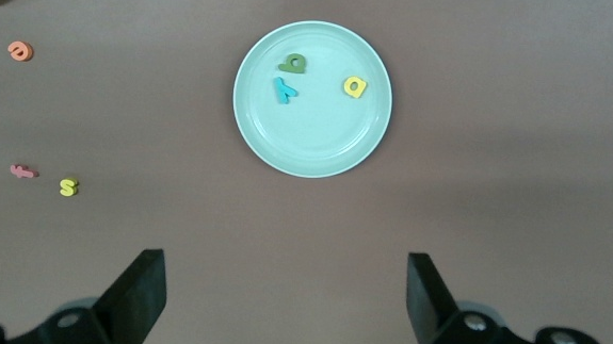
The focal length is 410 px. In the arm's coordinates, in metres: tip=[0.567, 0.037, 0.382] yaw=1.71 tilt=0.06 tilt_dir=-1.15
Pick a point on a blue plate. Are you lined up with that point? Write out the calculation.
Blue plate: pixel (320, 133)
Where the gripper would land: (322, 118)
Gap right in the picture ≈ -0.003 m
Gap up in the picture ≈ -0.020 m
Picture right, in the arm's axes = (cos(yaw), sin(yaw)) = (cos(1.71), sin(1.71)) = (-0.139, 0.990)
Picture up, in the arm's axes = (-sin(yaw), cos(yaw)) = (-0.990, -0.139)
Move = gap right × picture right + gap up × picture up = -0.003 × (-0.139, 0.990) + (-0.020) × (-0.990, -0.139) = (0.020, 0.000) m
Goal = tip + move = (0.567, 0.037) + (0.020, 0.000) = (0.587, 0.037) m
Distance to move = √(0.020² + 0.000²) = 0.02000 m
Lined up (within 0.02 m)? 0.02000 ≥ 0.02, so no
